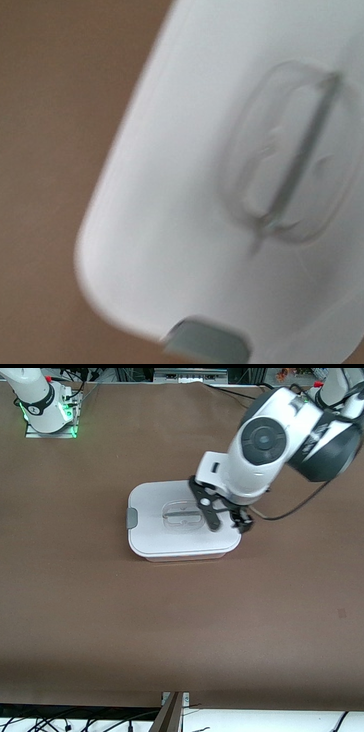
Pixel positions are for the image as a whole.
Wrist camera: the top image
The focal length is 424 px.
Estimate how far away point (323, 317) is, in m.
0.330
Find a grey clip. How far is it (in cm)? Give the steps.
Pixel: (206, 346)
Endpoints: (170, 331), (250, 357)
Size in pixels = sqrt((250 - 170)^2 + (357 - 331)^2) = 84 px
Physical size ≈ 6.2 cm
Distance from the camera = focal length * physical size / size in pixels = 424 * 6.2 / 84 = 31.3 cm
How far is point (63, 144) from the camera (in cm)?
37.3
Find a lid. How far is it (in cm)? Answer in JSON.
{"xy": [287, 167], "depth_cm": 31.4}
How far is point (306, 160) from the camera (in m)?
0.314
